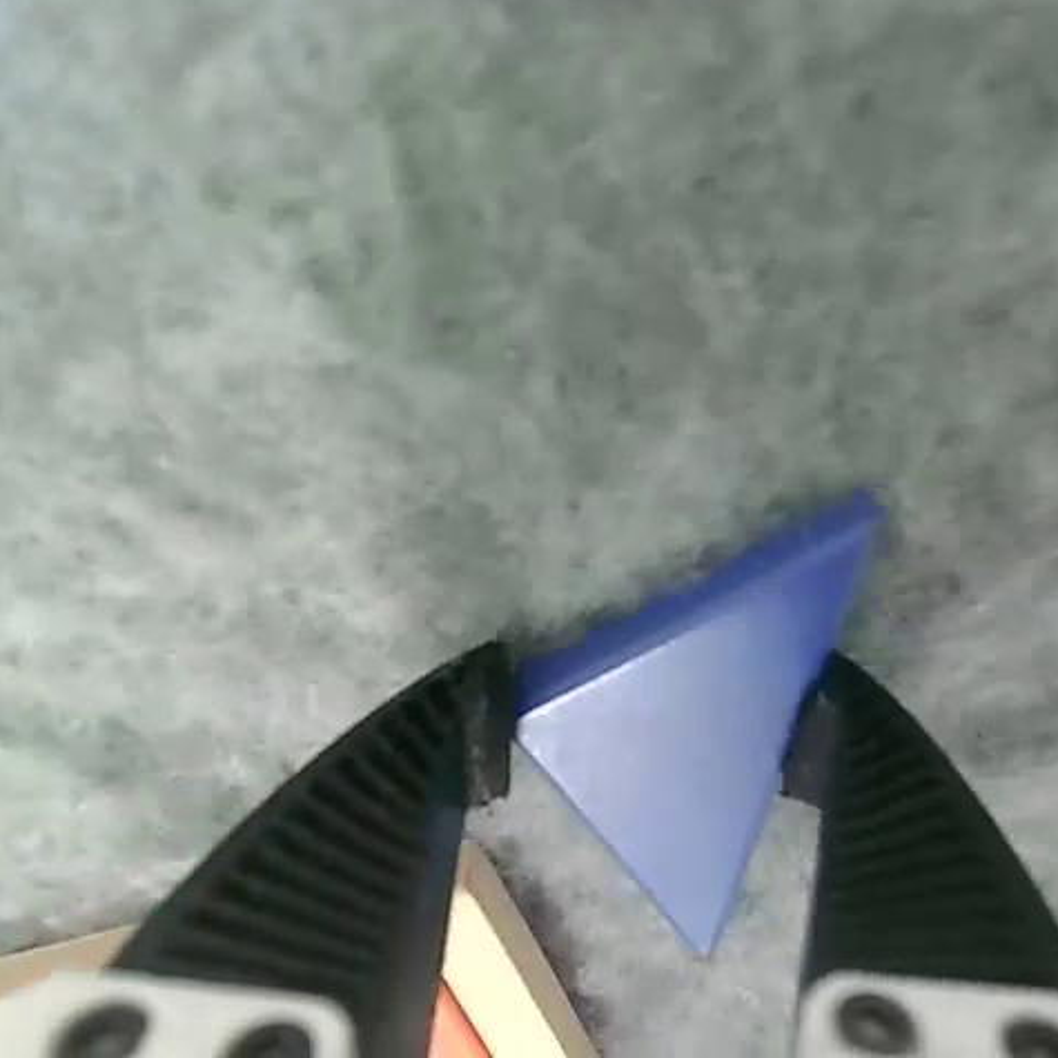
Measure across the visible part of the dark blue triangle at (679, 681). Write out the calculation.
Physical size ≈ 2.7 cm
Edges: (577, 641), (797, 728)
Apparent size = √((797 - 577)² + (728 - 641)²) = 237 px
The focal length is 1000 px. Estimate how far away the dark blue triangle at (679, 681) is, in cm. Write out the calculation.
Depth = focal length · physical size / apparent size = 1000 · 2.7 / 237 = 11.4 cm
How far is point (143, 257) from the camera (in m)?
0.100
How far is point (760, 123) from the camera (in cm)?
9.3
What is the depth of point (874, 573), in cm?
11.4
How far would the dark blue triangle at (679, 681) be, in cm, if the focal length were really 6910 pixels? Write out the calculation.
Depth = focal length · physical size / apparent size = 6910 · 2.7 / 237 = 78.7 cm
